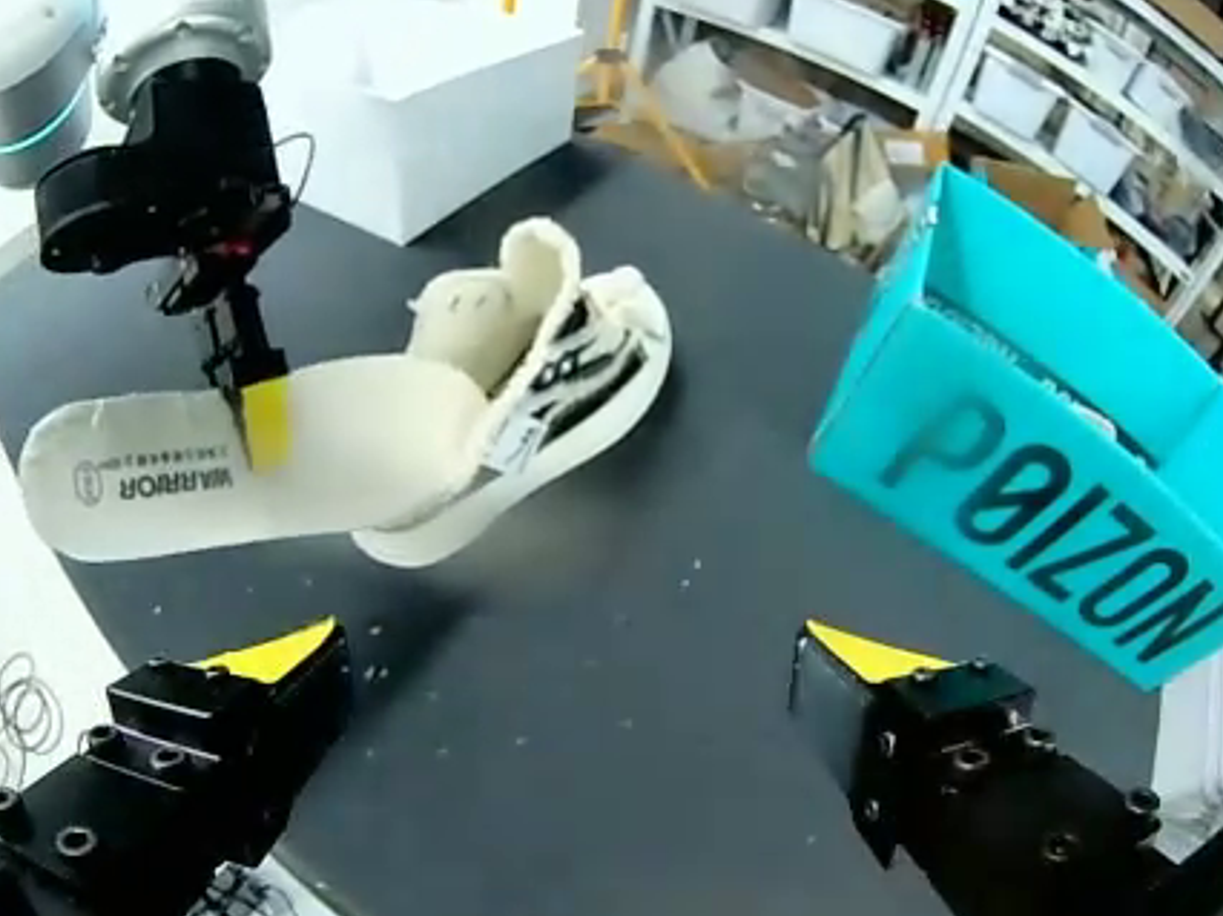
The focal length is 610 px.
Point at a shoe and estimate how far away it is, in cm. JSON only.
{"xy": [564, 351], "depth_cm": 31.6}
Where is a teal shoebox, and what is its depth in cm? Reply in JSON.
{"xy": [991, 489], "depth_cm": 31.6}
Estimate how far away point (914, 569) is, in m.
0.36
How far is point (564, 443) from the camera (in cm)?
35.7
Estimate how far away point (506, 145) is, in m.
0.56
